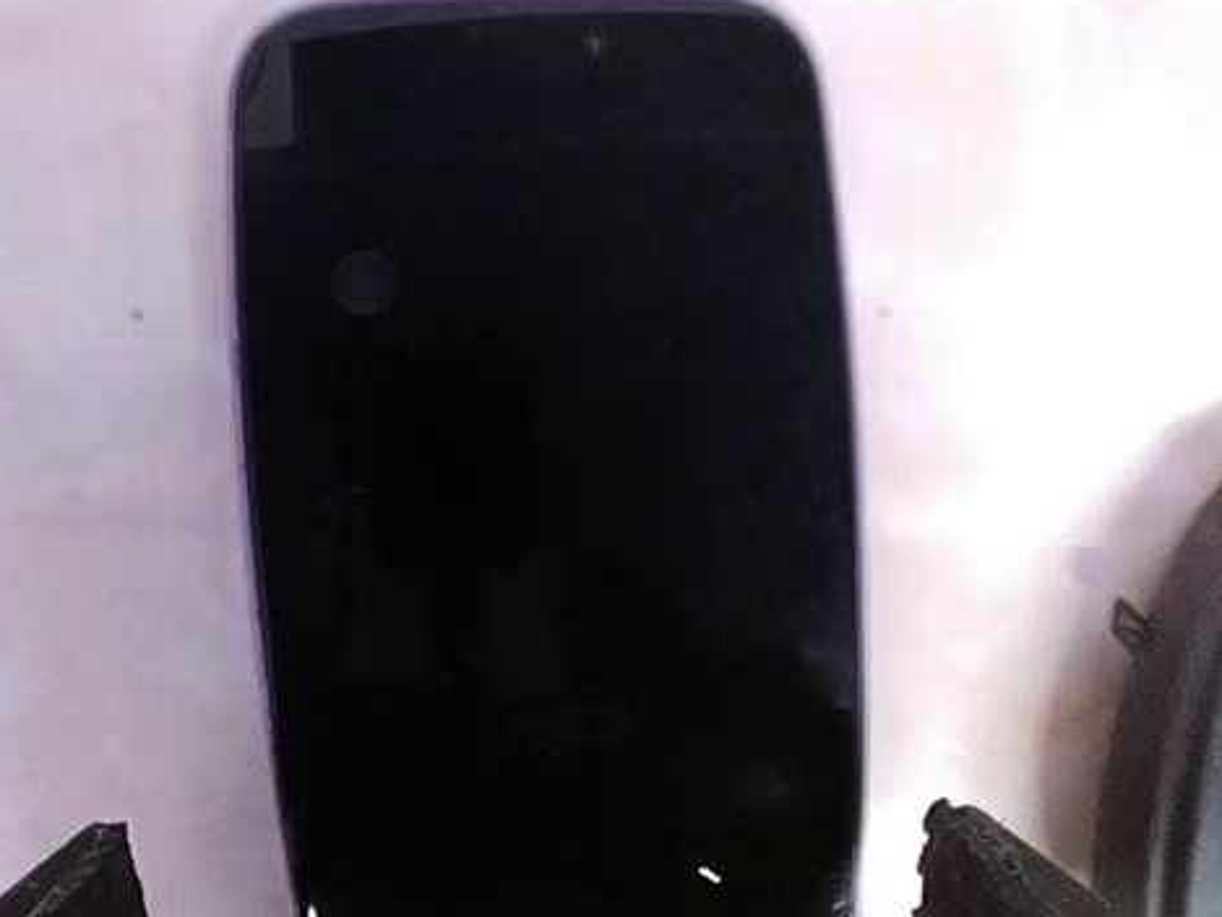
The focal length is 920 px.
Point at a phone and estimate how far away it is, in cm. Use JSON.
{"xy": [538, 285], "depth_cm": 10.5}
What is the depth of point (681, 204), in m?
0.107
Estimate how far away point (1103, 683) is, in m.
0.116
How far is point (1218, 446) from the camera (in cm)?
11.9
